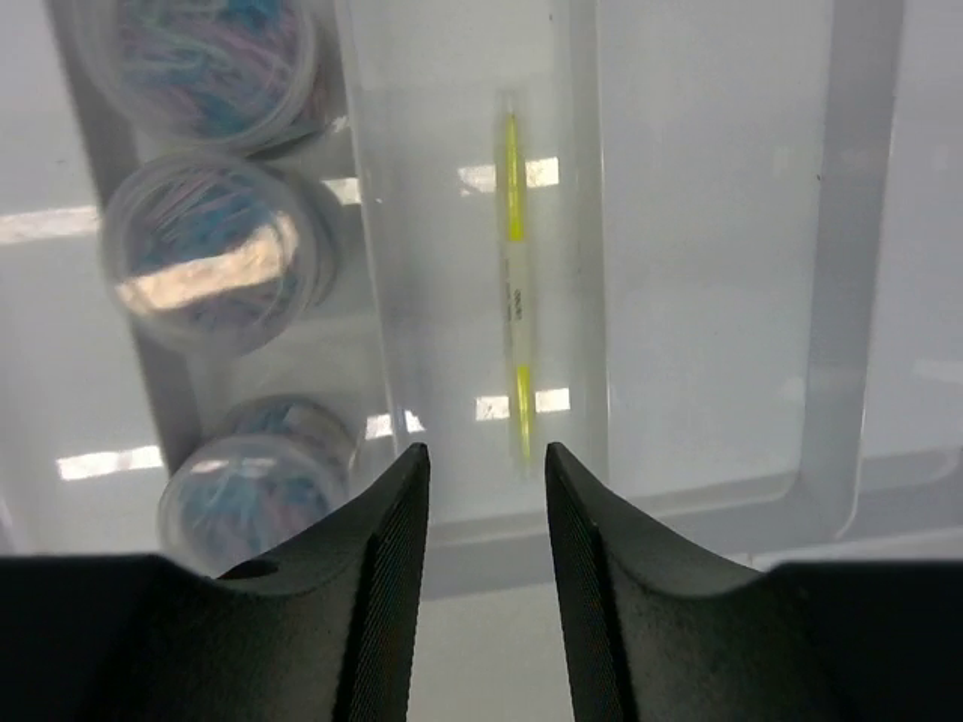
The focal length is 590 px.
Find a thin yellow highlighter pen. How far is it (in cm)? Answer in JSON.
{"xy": [516, 247], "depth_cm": 23.0}
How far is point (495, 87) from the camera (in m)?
0.213
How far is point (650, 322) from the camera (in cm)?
24.7
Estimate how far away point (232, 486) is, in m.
0.191
